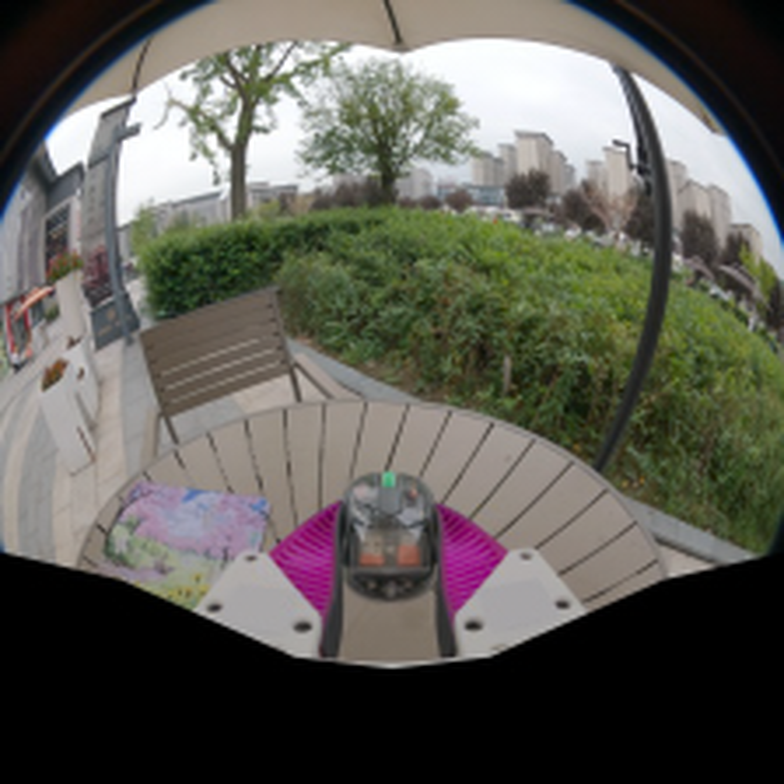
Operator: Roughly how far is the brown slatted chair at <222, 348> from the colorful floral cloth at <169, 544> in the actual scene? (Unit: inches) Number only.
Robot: 28.9
